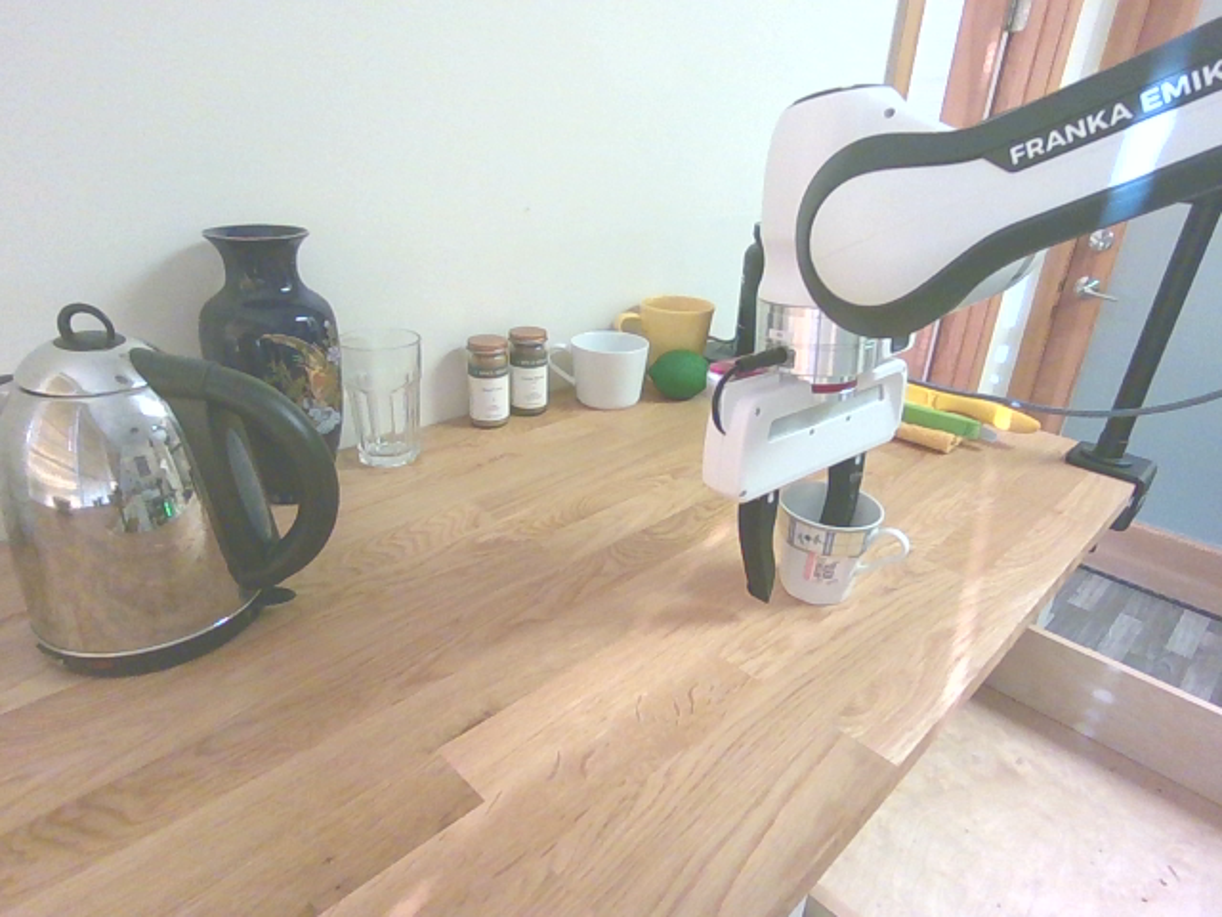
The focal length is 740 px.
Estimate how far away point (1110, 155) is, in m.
0.302
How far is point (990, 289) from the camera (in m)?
0.408
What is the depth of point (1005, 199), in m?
0.327
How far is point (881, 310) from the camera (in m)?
0.371
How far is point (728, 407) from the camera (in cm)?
49.0
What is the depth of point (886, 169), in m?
0.351
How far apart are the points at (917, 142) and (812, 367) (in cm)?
17.7
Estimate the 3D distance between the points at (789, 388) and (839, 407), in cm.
6.9
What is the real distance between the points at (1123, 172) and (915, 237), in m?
0.081
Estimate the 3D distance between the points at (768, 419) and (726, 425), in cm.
3.1
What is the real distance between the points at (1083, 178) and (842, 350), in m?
0.195
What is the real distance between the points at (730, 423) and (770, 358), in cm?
5.4
